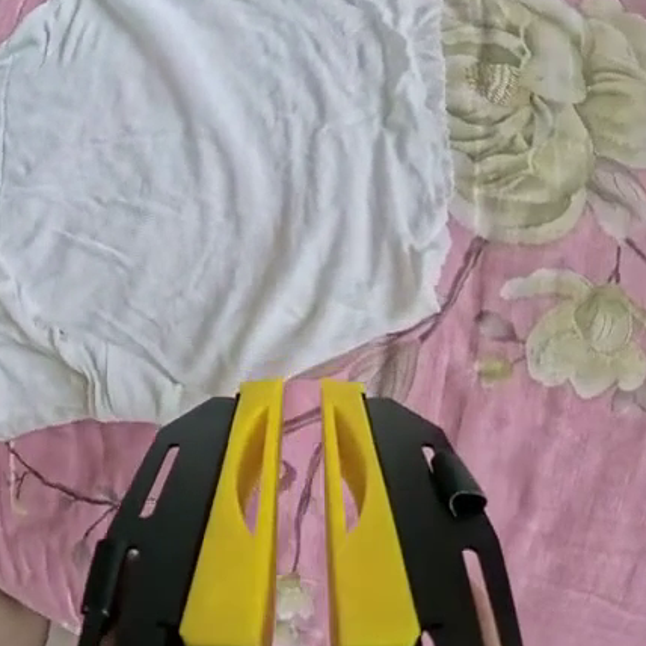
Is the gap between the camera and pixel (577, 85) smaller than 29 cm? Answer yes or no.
Yes.

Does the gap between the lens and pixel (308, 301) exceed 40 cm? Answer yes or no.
No.

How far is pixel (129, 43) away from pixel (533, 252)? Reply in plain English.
About 31.3 cm, straight-line.

